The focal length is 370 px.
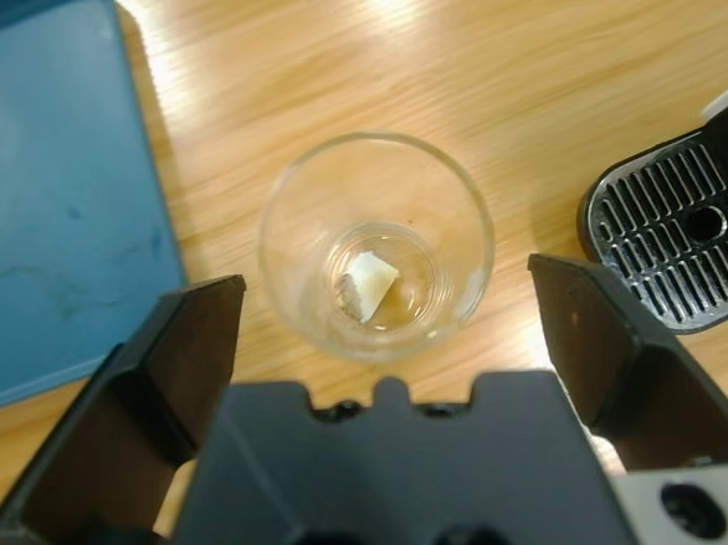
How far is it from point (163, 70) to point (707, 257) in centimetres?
29.9

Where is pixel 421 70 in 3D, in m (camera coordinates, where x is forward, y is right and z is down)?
(0.215, 0.033, -0.113)

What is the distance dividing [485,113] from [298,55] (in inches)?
4.34

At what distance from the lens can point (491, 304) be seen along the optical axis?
0.186 meters

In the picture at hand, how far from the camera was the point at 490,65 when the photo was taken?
0.212m

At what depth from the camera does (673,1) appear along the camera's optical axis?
0.696 feet

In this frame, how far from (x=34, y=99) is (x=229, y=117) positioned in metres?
0.118

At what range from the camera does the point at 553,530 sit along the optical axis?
3.7 cm

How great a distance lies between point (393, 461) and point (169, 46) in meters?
0.267

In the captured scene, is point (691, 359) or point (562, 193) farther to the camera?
point (562, 193)

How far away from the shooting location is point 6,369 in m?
0.195

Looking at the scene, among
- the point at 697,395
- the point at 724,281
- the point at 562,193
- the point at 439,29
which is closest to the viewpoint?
the point at 697,395

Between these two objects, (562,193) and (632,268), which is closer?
(632,268)

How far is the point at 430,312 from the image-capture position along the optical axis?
0.183 metres

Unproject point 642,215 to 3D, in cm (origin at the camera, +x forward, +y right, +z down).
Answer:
(16.5, 12.8, -2.6)

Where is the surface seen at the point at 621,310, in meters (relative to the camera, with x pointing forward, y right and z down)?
(0.074, 0.054, 0.008)

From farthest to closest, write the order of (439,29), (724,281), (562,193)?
1. (439,29)
2. (562,193)
3. (724,281)

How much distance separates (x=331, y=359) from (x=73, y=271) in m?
0.145

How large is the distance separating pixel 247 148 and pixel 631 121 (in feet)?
0.692

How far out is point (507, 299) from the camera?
0.186 m

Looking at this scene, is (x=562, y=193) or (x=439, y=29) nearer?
(x=562, y=193)

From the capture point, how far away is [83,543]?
0.182 ft

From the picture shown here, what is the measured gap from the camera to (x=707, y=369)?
6.74 inches
